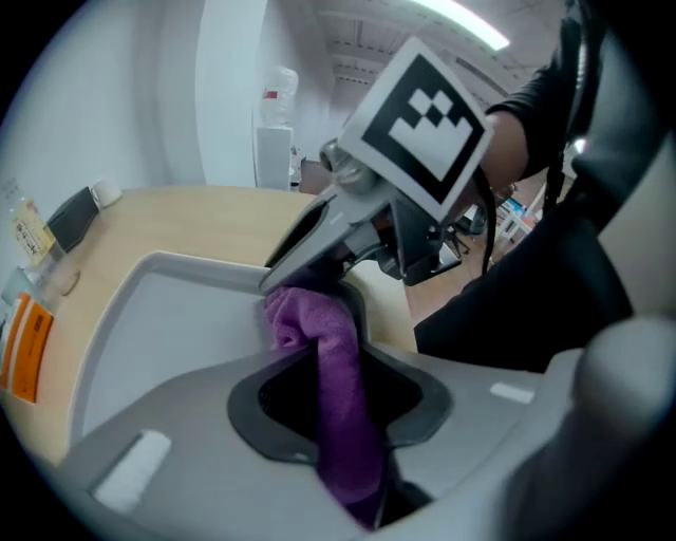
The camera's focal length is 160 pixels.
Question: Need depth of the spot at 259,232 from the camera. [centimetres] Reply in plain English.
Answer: In camera coordinates, the spot at 259,232 has a depth of 22.0cm.

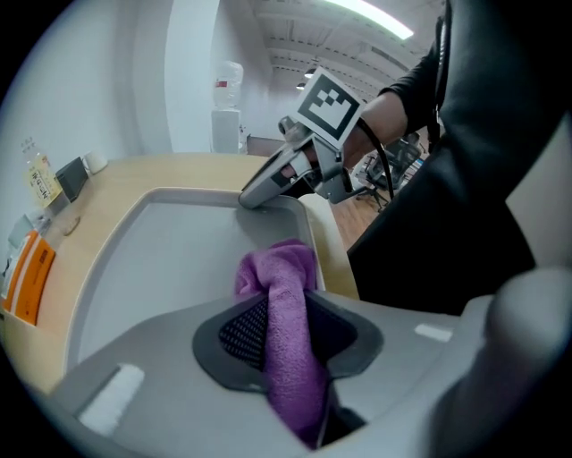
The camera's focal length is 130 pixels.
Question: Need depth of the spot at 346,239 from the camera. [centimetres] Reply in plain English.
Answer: In camera coordinates, the spot at 346,239 has a depth of 142.1cm.

